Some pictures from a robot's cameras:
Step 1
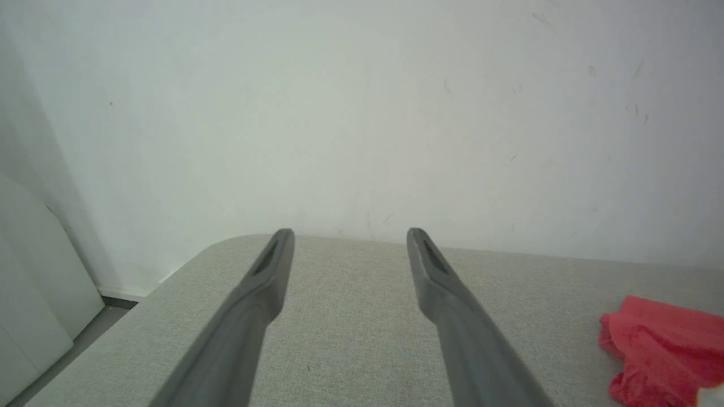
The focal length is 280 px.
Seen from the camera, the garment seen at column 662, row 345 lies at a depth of 21.4 cm.
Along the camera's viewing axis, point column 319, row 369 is 23.1 cm out.
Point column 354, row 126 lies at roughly 46.8 cm from the camera.
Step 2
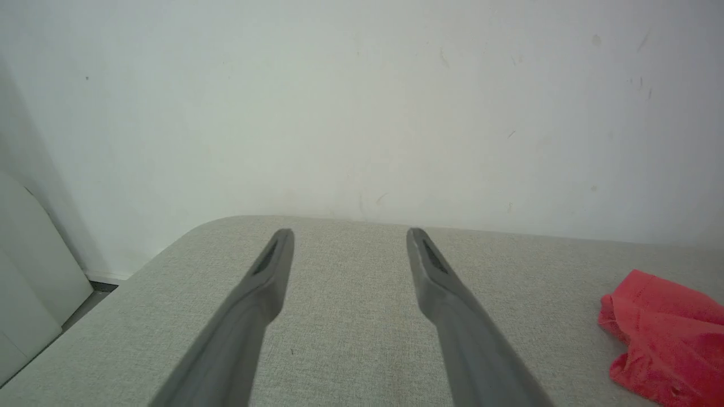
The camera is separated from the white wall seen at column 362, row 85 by 42.4 cm.
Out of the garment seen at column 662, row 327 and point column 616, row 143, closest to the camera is the garment seen at column 662, row 327.
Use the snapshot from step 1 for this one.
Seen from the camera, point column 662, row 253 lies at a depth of 47.5 cm.
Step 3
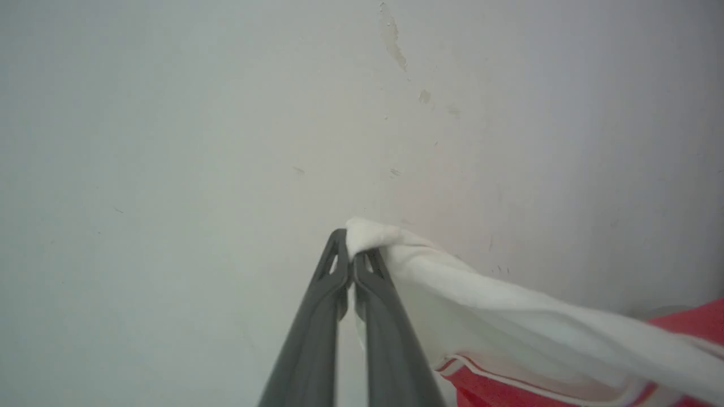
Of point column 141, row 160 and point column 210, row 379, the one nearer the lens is point column 141, row 160.
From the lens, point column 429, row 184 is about 35.3 cm away.
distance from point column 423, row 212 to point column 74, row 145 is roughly 40.3 cm
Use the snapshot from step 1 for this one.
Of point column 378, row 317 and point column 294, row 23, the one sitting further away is point column 294, row 23.
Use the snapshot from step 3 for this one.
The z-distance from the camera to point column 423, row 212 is 36.4 cm.
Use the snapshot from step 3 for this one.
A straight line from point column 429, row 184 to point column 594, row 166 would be 27.4 cm long.
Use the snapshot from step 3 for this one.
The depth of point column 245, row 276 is 33.5 cm.
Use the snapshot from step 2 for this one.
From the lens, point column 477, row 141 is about 44.1 cm away.
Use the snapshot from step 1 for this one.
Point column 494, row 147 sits 44.4 cm from the camera.
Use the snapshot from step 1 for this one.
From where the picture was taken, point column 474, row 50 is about 38.8 cm away.
